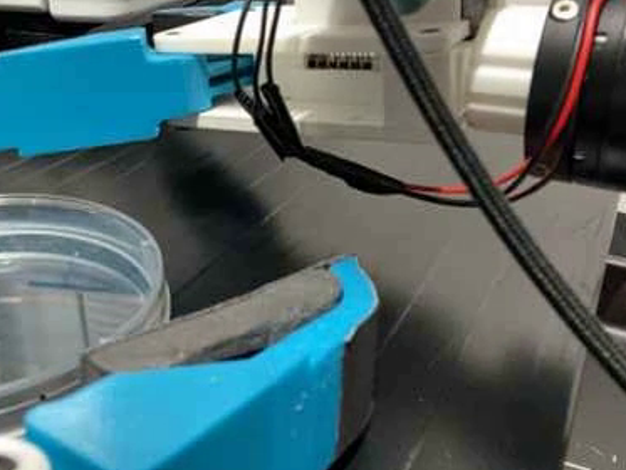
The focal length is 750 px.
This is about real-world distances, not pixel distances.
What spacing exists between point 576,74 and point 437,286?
7.1 cm

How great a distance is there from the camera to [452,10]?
0.188 meters

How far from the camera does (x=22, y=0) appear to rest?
33.8 cm

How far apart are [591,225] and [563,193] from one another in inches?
0.94

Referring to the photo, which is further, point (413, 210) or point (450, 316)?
point (413, 210)

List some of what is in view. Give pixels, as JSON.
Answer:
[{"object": "black cable", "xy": [474, 182]}]

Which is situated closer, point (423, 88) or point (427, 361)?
point (423, 88)

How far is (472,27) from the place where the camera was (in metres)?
0.197

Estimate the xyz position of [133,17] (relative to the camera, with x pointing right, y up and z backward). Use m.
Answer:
(-0.086, 0.104, -0.353)

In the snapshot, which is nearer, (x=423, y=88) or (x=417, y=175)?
(x=423, y=88)

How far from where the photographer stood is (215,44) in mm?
206

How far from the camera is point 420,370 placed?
7.01 inches

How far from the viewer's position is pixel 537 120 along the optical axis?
0.579 ft

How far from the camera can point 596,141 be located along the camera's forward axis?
6.78 inches

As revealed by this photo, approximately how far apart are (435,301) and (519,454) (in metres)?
0.057

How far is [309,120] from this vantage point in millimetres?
201

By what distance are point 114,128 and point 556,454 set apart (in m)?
0.140

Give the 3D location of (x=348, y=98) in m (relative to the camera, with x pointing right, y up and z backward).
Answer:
(0.009, 0.037, -0.202)
